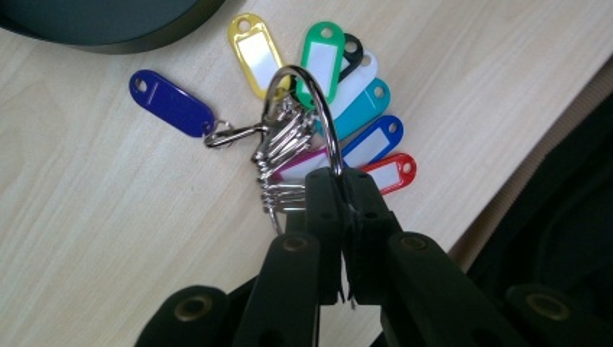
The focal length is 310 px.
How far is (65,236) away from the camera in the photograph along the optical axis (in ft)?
0.59

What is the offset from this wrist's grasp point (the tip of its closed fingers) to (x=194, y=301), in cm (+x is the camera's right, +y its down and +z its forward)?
(-3.0, 1.6, -5.6)

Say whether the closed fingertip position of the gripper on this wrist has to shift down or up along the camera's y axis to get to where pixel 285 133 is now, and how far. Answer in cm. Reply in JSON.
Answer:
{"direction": "up", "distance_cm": 2.9}

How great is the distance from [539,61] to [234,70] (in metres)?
0.19

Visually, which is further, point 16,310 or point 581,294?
point 581,294

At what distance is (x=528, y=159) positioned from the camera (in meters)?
0.26

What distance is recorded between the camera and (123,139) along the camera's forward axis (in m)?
0.17

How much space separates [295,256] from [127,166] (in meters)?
0.15

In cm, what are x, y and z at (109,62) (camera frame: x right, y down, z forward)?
(-10.3, -5.8, 16.3)

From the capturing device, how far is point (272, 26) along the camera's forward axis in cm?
17.0

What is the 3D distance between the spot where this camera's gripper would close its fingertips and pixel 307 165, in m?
0.07

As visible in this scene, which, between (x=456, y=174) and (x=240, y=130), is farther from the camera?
(x=456, y=174)

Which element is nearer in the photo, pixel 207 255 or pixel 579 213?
pixel 207 255

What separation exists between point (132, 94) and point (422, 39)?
0.541ft

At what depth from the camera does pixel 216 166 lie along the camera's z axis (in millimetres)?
183

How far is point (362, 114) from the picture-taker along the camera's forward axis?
18.0cm

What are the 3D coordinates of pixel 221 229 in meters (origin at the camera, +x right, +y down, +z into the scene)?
(-0.052, 0.034, 0.192)

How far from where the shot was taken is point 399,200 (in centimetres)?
20.3

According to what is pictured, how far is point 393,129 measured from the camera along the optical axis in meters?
0.19

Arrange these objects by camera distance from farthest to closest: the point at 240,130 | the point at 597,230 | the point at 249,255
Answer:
1. the point at 597,230
2. the point at 249,255
3. the point at 240,130

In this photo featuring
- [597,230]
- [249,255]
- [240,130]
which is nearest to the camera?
[240,130]

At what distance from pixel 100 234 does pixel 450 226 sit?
0.22 metres

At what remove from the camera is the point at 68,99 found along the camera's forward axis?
164 mm

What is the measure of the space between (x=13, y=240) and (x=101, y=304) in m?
0.06

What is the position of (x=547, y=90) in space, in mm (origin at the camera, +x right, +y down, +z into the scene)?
(153, -53, 198)

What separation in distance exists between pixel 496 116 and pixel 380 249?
16.6 cm

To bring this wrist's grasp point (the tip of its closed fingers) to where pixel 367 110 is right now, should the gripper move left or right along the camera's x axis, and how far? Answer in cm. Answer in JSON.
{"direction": "right", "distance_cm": 2.6}
